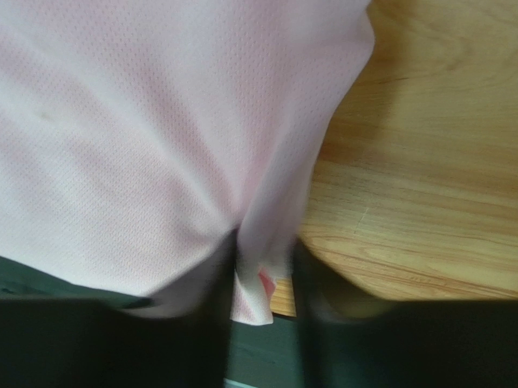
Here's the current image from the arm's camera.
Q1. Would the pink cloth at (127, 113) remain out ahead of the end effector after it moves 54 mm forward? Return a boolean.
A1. false

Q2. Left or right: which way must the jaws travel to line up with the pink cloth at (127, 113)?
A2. left

